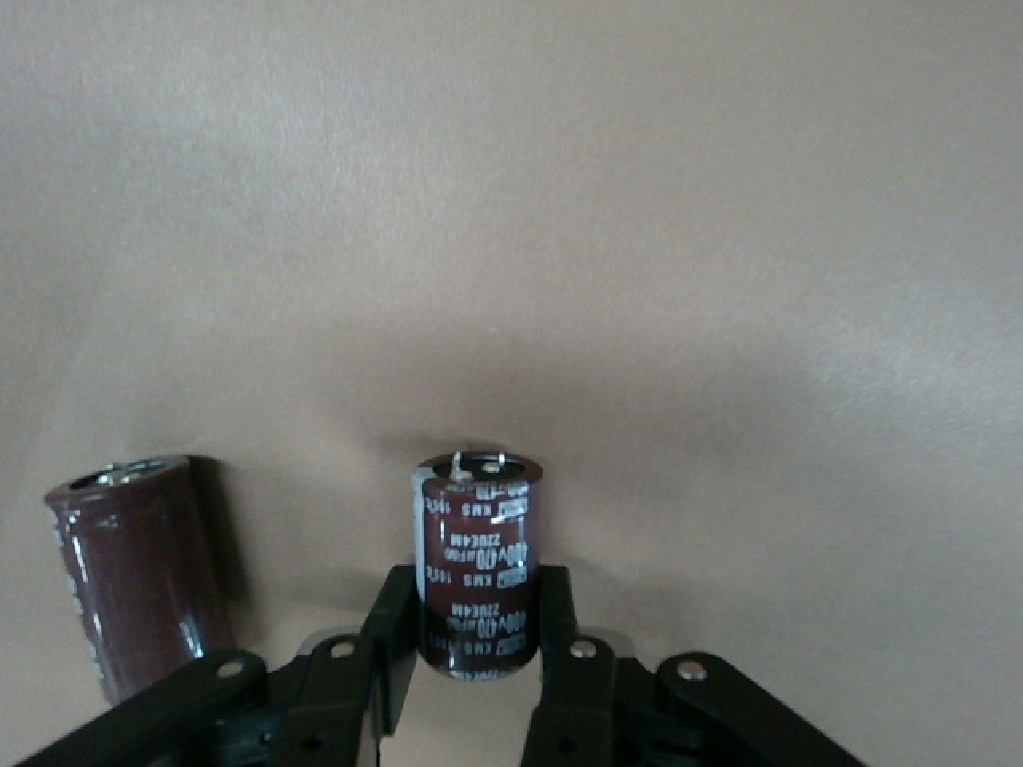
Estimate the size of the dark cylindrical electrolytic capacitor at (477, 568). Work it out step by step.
Actual size ≈ 5.1 cm
Opposite edges: (477, 453), (477, 678)
Apparent size = 678 - 453 = 225 px
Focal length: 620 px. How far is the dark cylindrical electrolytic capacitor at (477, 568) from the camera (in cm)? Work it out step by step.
Distance = focal length * actual size / apparent size = 620 * 5.1 / 225 = 14.1 cm
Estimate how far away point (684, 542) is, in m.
0.164
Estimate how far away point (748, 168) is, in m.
0.148
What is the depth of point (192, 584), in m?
0.149
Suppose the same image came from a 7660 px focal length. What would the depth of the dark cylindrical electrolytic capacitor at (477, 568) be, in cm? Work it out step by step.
Distance = focal length * actual size / apparent size = 7660 * 5.1 / 225 = 173.6 cm
